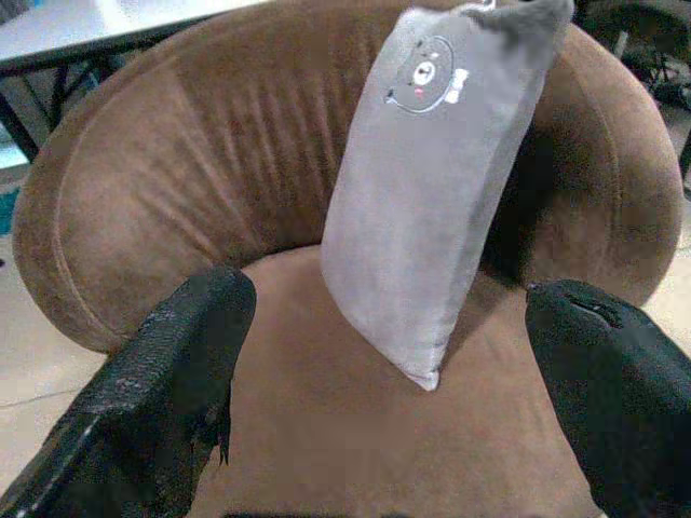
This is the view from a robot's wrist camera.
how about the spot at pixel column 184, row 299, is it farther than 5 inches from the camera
No
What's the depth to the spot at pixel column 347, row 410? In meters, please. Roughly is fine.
0.51 meters
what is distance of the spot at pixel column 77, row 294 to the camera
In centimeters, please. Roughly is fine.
57 centimeters
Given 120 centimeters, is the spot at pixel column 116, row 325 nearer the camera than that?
Yes
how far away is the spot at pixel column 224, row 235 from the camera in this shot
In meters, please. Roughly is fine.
0.71 meters
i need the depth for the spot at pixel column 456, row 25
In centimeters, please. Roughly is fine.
42 centimeters
